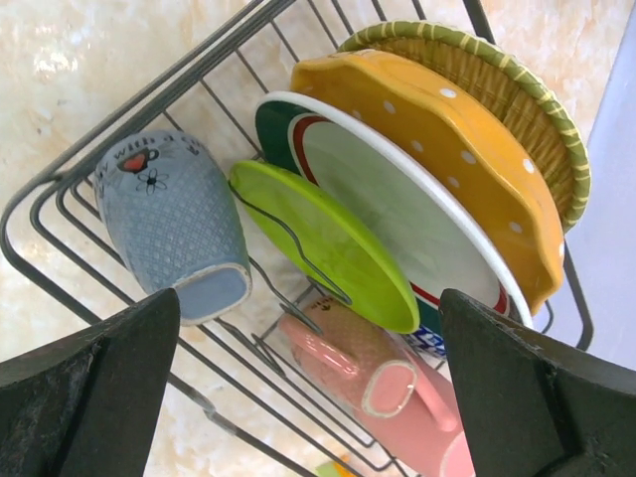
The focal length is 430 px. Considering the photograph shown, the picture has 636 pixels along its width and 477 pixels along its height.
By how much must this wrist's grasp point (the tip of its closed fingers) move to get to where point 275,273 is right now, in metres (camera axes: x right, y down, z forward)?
(-0.032, 0.007, 0.204)

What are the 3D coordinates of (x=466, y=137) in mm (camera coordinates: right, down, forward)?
(57, -38, 163)

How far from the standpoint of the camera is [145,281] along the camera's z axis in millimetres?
194

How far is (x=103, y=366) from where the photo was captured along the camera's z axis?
9.5cm

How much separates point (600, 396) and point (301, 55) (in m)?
0.29

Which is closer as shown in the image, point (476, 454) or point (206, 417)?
point (476, 454)

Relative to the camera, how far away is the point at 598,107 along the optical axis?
501 millimetres

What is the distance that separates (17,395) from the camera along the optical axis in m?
0.07

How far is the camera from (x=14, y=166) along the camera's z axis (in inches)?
9.84

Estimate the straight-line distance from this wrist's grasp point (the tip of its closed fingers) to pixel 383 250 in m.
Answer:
0.07

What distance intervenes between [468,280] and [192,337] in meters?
0.21

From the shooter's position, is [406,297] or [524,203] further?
[406,297]

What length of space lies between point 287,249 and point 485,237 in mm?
162

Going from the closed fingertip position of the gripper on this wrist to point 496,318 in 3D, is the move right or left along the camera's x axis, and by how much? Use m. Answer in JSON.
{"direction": "right", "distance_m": 0.051}

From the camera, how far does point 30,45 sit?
0.24 m

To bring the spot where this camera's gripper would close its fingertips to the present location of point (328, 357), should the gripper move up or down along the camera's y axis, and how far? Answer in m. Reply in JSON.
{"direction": "down", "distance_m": 0.056}

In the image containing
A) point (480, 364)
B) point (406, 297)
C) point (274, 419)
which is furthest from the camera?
point (274, 419)

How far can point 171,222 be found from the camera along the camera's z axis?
0.20 metres

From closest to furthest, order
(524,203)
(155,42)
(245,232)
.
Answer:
(524,203) < (155,42) < (245,232)

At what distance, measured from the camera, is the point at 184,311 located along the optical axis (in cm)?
20.0

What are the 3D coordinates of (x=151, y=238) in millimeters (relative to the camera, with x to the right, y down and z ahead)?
(-75, 0, 194)

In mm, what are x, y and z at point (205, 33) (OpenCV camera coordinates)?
(-73, -132, 277)

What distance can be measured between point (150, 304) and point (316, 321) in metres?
0.20

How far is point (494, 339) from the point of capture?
4.08 inches

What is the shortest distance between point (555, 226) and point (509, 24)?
29.1cm

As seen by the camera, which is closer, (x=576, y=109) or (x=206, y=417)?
(x=206, y=417)
